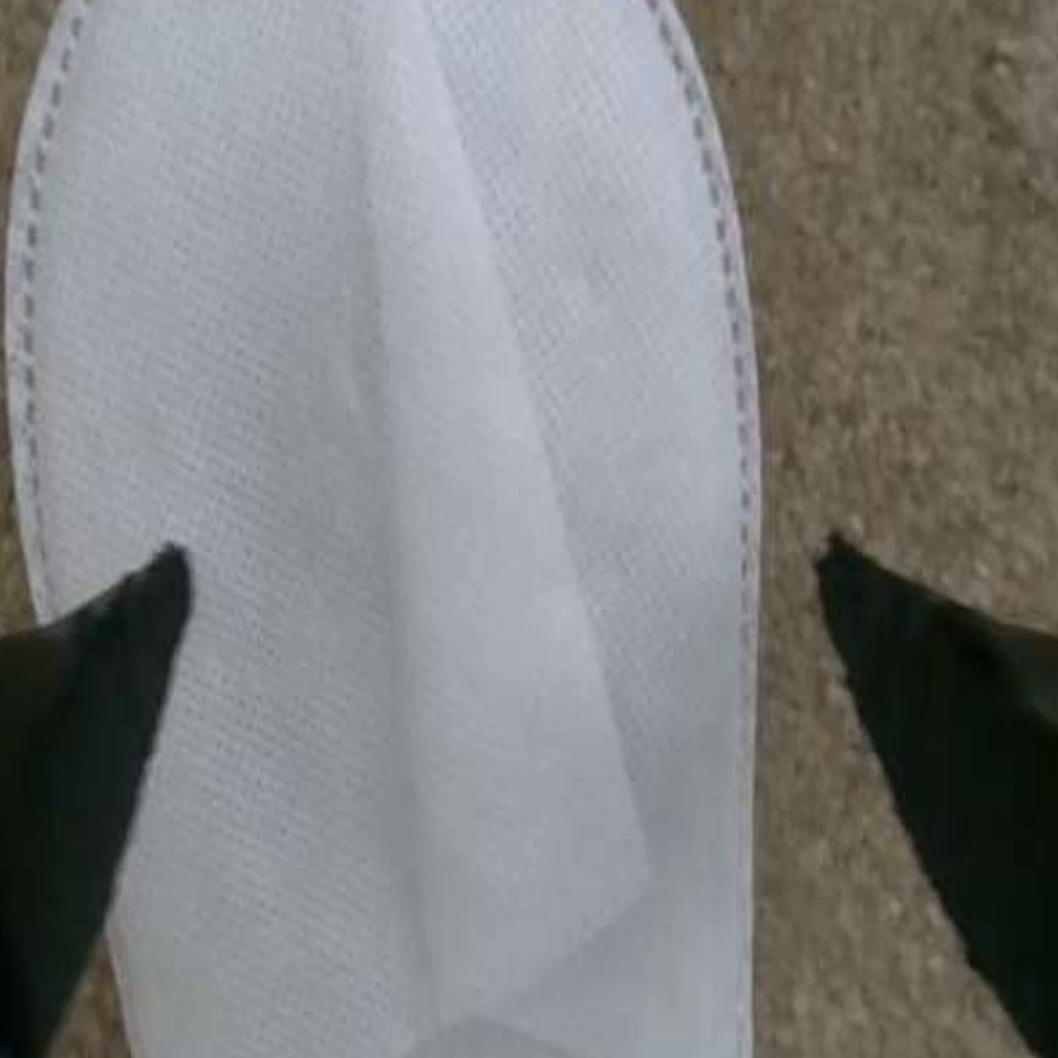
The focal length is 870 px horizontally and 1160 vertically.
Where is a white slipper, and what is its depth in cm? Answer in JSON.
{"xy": [381, 302], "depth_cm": 13.3}
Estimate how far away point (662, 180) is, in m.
0.137
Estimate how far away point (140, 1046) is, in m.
0.140
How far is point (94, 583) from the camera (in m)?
0.136
